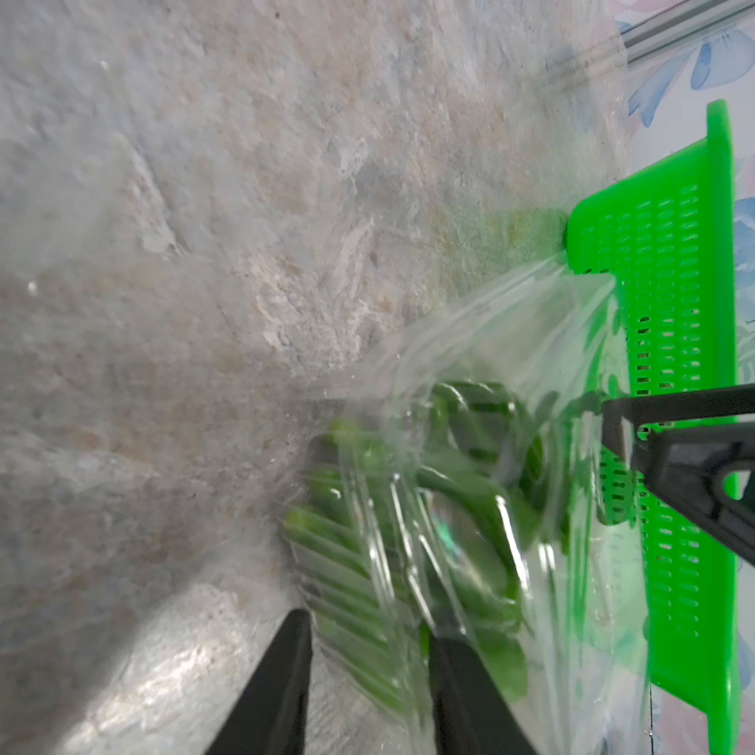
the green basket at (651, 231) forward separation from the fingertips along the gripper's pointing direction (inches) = 8.4
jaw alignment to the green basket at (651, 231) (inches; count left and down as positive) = [-6.9, -1.9]
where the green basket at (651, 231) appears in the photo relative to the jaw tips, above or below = above
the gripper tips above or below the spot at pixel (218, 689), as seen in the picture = above
